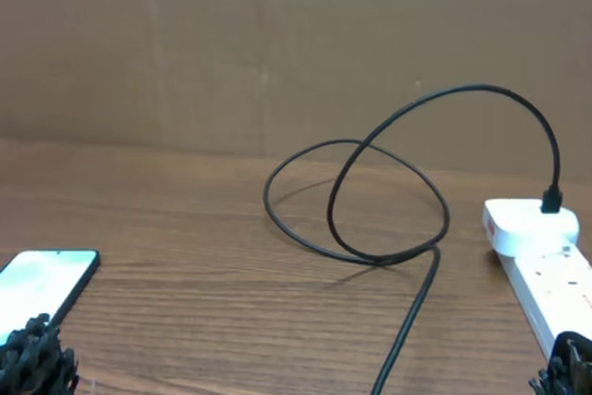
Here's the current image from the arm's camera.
The Euclidean distance from the gripper fingertips to the phone is 37.5 cm.
